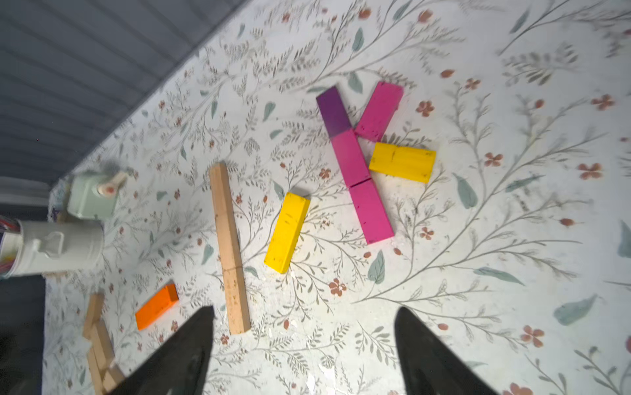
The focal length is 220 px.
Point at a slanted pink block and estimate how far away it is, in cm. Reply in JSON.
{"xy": [379, 110], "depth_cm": 24.8}
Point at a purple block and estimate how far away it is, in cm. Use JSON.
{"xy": [333, 110], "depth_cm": 27.3}
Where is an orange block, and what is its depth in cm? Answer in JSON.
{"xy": [156, 306], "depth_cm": 35.8}
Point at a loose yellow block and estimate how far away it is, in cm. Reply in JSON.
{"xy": [286, 232], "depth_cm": 27.6}
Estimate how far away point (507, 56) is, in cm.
21.5
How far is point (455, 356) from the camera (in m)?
0.067
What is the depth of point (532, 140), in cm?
19.8
